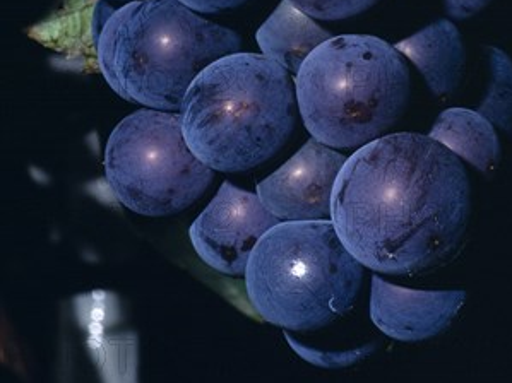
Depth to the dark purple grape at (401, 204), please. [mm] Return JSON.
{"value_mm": 190}
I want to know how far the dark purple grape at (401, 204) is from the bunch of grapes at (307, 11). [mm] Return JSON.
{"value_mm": 29}
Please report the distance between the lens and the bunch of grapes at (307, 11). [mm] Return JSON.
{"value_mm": 194}
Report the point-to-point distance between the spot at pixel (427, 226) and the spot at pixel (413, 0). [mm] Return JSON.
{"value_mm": 33}
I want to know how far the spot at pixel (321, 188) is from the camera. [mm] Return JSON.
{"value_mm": 204}
